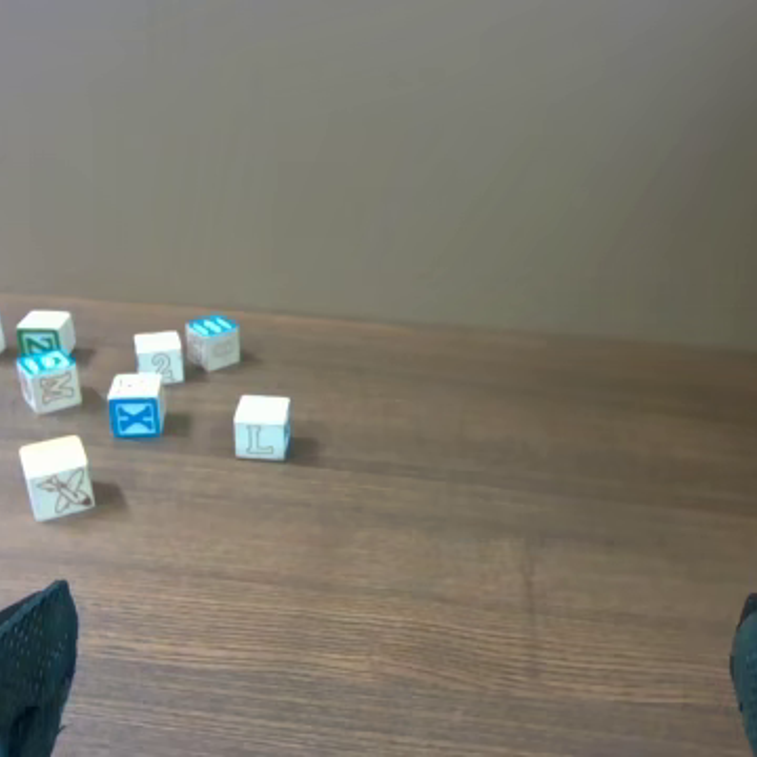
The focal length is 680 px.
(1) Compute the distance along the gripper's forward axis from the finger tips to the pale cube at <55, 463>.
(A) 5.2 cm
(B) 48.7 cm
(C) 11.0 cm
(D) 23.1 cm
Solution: D
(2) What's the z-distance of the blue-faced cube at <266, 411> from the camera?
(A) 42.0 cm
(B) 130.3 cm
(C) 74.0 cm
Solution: A
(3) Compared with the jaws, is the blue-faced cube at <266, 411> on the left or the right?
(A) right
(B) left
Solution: B
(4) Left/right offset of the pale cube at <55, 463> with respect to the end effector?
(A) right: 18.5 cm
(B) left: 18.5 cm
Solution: B
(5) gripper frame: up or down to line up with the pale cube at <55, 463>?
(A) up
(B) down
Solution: B
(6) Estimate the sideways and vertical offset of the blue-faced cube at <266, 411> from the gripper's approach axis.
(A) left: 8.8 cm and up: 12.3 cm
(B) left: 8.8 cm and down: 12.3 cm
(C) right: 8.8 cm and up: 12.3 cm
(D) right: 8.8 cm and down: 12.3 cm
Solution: B
